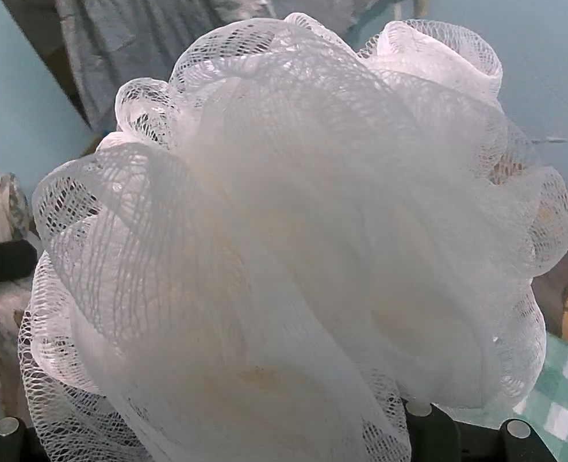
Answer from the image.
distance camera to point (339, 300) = 7.6 centimetres.
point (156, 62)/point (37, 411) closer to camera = Point (37, 411).
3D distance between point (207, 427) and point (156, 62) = 52.6 centimetres.
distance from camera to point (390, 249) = 7.8 centimetres.
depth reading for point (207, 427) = 6.5 centimetres.
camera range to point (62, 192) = 7.1 centimetres.
